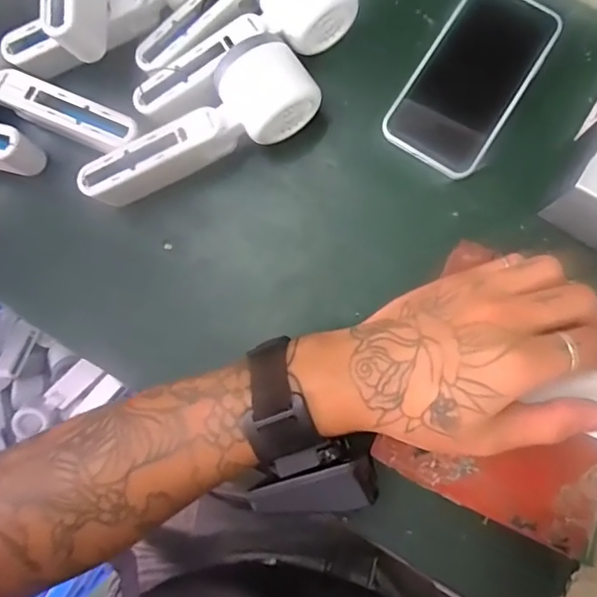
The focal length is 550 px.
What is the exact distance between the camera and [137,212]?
0.395m

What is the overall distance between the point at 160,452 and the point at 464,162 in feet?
0.871

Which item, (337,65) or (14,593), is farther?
(337,65)

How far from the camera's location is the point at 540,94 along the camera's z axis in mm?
366

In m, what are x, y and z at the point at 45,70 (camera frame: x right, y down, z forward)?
(-0.177, -0.161, 0.388)

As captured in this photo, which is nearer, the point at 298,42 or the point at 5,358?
the point at 298,42

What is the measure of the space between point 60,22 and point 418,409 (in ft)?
1.009

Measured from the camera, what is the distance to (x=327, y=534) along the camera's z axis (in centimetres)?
51.1

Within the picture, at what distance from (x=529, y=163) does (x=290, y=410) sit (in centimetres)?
24.0

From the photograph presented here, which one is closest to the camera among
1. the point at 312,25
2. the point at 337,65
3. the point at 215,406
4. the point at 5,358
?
the point at 215,406

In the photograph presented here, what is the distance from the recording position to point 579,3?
0.363 metres

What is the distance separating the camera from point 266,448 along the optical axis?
1.001ft

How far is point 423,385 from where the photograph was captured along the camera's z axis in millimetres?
282

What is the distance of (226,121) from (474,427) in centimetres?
24.2

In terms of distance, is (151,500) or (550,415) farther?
(151,500)

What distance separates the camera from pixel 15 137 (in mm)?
369

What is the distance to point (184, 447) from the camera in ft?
1.008

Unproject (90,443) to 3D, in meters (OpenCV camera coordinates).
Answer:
(-0.109, 0.075, 0.317)

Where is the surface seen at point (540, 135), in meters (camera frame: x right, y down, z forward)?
(0.176, -0.117, 0.369)

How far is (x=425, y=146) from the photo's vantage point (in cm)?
37.5

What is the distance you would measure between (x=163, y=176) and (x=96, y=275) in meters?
0.093

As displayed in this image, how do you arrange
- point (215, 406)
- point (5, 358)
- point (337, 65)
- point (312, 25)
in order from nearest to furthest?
1. point (215, 406)
2. point (312, 25)
3. point (337, 65)
4. point (5, 358)

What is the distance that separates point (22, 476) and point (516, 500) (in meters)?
0.268
